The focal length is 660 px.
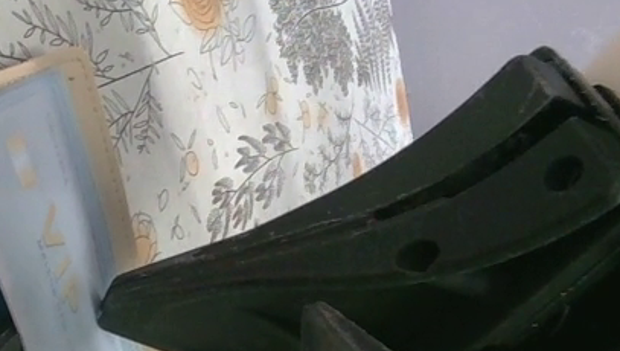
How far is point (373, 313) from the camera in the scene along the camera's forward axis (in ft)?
0.533

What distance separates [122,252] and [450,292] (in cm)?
9.0

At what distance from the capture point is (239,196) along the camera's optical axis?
0.275 meters

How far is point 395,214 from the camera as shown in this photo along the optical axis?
16.4cm

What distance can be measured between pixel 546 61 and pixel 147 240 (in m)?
0.123

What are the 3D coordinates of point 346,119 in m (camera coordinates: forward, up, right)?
(0.441, 0.035, 0.021)

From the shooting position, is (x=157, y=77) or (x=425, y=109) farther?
(x=425, y=109)

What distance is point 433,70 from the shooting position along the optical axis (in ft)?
2.225

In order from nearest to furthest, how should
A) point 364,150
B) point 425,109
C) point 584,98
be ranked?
point 584,98 < point 364,150 < point 425,109

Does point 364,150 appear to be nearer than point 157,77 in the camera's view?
No

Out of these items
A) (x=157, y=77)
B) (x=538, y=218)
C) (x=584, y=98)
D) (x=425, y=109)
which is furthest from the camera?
(x=425, y=109)

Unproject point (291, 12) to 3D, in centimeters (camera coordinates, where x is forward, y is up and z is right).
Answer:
(36.6, 8.7, -1.2)

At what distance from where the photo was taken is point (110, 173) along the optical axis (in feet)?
0.592

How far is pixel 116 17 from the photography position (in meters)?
0.206

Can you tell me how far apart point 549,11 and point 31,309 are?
1.971 ft

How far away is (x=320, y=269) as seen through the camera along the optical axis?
15.6 cm

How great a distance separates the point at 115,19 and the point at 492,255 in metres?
0.134

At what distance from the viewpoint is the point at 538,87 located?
0.160 metres

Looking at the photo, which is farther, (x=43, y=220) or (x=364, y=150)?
(x=364, y=150)

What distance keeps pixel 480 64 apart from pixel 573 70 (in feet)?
1.680

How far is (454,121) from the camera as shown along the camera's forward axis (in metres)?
0.169

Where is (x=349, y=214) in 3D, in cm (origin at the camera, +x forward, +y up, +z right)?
(16.5, -1.0, 0.9)
